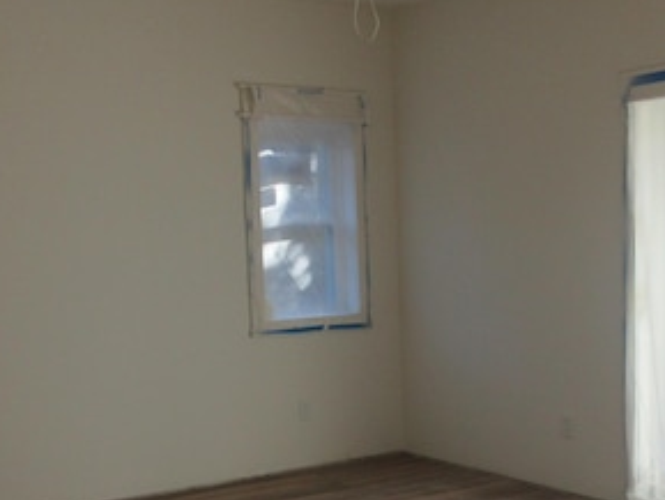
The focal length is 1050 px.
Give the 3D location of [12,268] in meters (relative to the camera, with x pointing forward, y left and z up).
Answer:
(5.33, 1.56, -0.10)

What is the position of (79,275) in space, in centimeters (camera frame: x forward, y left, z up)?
(549, 128, -14)

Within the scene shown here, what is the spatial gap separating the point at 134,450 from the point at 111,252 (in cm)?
105

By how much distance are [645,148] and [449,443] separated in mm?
2203

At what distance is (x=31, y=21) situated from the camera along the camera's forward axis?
5416 millimetres

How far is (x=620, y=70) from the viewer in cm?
496

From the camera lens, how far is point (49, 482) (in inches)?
212

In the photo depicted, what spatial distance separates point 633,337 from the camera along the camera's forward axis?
4.87 metres

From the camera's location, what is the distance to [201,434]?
5.81m

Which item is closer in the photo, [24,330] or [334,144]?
[24,330]

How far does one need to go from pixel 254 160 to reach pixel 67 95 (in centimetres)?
104

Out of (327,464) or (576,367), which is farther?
(327,464)

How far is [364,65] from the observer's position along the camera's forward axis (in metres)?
6.40

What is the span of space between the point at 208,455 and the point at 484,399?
1.58m

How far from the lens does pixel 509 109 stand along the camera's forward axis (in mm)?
5630

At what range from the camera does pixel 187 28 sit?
5.82m

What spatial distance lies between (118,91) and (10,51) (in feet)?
1.78

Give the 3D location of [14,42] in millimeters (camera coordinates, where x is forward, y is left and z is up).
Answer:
(5375, 1519, 983)

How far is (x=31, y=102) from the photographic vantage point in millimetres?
5406

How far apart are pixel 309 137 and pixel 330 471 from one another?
1943 millimetres
